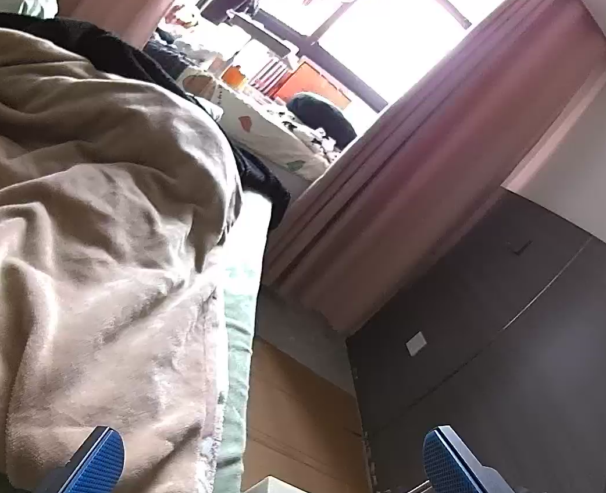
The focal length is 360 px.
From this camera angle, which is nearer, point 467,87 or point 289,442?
point 289,442

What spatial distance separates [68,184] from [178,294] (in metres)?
0.165

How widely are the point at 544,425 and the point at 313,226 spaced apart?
1.181 m

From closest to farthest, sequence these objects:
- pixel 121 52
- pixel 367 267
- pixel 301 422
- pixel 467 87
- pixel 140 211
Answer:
1. pixel 140 211
2. pixel 121 52
3. pixel 301 422
4. pixel 467 87
5. pixel 367 267

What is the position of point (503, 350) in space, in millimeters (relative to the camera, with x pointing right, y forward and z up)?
(695, 1053, -314)

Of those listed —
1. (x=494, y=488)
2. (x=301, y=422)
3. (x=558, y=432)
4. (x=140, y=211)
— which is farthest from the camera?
(x=301, y=422)

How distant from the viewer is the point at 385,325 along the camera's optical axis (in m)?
1.703

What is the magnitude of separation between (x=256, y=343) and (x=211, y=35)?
1.972 meters

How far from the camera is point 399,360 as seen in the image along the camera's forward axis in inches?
57.38

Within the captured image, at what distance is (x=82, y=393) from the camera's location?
0.174 metres

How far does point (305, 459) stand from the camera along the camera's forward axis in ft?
3.182

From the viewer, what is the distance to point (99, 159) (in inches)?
15.01

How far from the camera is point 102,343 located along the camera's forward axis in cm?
21.5

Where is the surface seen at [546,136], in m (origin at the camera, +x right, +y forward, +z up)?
(1.264, 1.505, 0.650)

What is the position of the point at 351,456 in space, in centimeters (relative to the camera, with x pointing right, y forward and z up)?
(19.4, 114.0, -75.2)

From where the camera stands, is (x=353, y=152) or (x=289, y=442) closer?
(x=289, y=442)

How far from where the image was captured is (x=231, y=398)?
37.4cm

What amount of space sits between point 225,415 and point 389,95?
2602 mm

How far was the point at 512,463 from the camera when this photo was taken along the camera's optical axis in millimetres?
739

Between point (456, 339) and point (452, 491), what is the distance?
1.341m

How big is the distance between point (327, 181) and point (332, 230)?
227mm

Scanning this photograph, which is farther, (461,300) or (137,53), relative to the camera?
(461,300)

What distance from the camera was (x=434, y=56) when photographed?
7.559 ft
